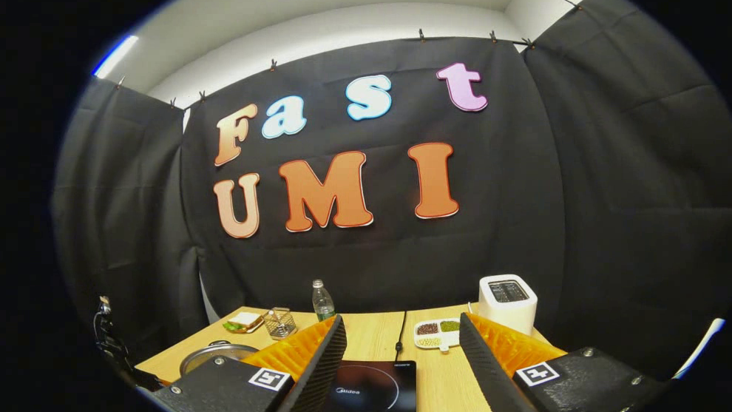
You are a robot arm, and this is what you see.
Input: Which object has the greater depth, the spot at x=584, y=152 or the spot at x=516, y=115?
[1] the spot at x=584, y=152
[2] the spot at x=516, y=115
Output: [2] the spot at x=516, y=115
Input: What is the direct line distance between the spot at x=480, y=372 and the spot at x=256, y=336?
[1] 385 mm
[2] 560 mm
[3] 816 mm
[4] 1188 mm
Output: [3] 816 mm
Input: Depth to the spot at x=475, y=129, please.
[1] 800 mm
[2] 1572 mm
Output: [1] 800 mm
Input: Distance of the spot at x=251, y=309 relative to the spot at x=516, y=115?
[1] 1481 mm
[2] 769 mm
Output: [1] 1481 mm
